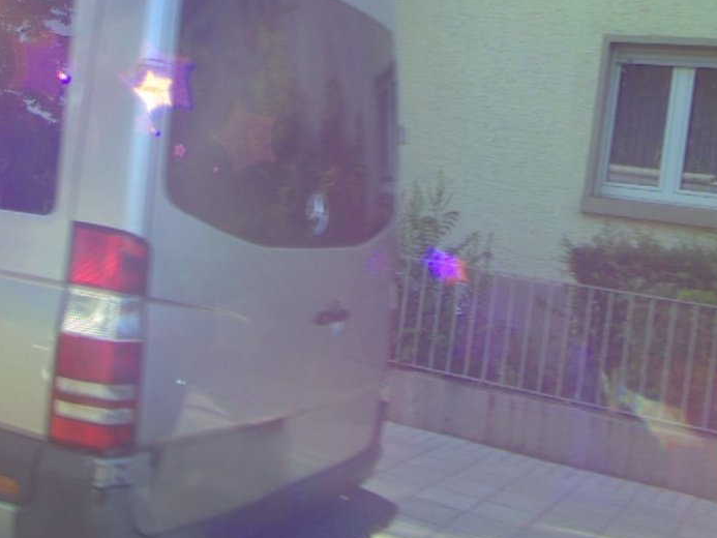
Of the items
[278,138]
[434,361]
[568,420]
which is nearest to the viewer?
[278,138]

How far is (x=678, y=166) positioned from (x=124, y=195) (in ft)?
25.4

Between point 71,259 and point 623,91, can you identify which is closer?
point 71,259

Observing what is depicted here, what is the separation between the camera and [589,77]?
964cm

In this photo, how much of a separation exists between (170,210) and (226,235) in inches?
8.2

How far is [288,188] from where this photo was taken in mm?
3255

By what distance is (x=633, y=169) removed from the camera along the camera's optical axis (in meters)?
9.99

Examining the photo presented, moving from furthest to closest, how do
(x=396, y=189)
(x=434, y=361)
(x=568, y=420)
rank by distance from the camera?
(x=434, y=361), (x=568, y=420), (x=396, y=189)

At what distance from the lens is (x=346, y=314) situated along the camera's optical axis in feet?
12.0

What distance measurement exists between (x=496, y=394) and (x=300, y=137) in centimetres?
402

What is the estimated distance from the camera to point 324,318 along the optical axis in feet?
11.5

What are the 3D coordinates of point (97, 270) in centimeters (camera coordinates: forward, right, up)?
(265, -69, 0)

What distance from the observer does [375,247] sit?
386cm

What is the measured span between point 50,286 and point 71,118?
1.43 feet

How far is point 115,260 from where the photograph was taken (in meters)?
2.51

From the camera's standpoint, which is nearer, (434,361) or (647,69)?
(434,361)

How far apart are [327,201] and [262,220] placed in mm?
575

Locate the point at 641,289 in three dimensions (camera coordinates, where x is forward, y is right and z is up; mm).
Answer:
(6715, 1771, -112)

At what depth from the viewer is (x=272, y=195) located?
3.15m

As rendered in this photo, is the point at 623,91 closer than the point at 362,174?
No

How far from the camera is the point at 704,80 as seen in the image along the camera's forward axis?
9654 mm

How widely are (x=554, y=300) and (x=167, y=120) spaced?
7419 mm

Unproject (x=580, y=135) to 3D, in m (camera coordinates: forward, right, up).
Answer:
(9.69, 2.04, 1.21)
